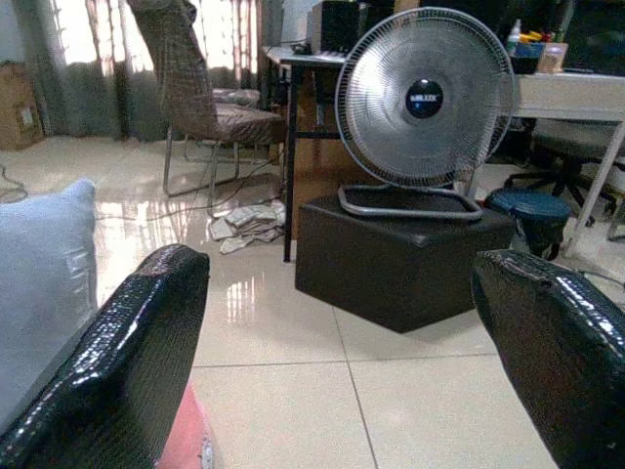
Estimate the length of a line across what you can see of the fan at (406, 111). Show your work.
Actual span ≈ 43.5 cm
Endpoints: (335, 109), (510, 116)
Span in the image = √((510 - 335)² + (116 - 109)²) = 175 px
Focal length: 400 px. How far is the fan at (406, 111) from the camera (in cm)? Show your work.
Distance from the camera = focal length × actual span / span in the image = 400 × 43.5 / 175 = 99.4 cm
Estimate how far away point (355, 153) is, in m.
1.063
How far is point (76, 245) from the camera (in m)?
0.308
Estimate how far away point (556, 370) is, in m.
0.072
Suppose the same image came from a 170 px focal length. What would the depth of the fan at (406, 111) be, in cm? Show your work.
Distance from the camera = focal length × actual span / span in the image = 170 × 43.5 / 175 = 42.3 cm
